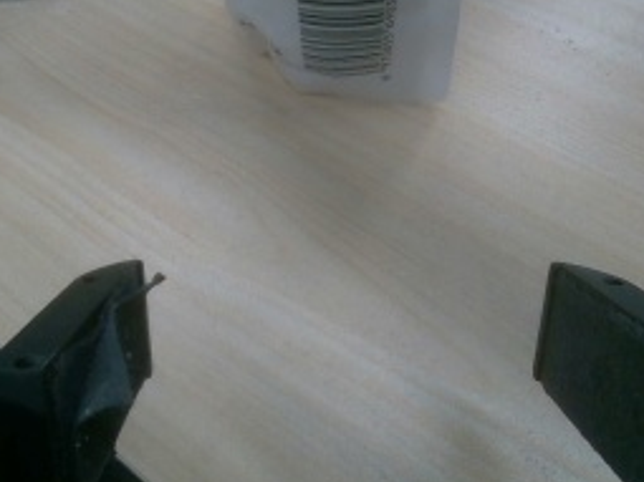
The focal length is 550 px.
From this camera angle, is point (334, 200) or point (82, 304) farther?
point (334, 200)

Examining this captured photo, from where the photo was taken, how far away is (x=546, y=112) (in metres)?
0.181

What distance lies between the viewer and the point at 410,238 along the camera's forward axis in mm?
157

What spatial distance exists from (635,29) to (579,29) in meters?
0.020

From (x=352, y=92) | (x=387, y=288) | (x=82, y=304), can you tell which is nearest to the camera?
(x=82, y=304)

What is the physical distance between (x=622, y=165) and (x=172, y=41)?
0.155 metres

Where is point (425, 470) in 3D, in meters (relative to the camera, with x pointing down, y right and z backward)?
(0.053, 0.024, -0.126)

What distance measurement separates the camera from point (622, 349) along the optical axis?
0.255 ft

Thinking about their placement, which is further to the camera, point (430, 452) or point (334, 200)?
point (334, 200)

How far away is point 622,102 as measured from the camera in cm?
18.4

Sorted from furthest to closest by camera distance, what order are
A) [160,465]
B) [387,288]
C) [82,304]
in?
1. [387,288]
2. [160,465]
3. [82,304]

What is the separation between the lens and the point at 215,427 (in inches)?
5.10

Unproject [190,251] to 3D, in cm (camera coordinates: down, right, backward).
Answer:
(0.3, -3.7, -15.4)

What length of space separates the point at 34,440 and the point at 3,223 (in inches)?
4.57

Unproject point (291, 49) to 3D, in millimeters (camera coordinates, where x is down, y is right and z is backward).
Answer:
(-58, -9, -168)

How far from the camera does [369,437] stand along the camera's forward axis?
0.130 meters

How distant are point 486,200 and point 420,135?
3.0 cm

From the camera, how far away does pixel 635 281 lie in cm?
15.2

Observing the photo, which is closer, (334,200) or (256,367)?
(256,367)

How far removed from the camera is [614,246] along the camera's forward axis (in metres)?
0.157

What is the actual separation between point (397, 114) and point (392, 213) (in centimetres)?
3.8

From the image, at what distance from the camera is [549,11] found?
0.680 feet

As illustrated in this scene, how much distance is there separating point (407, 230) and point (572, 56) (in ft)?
0.307
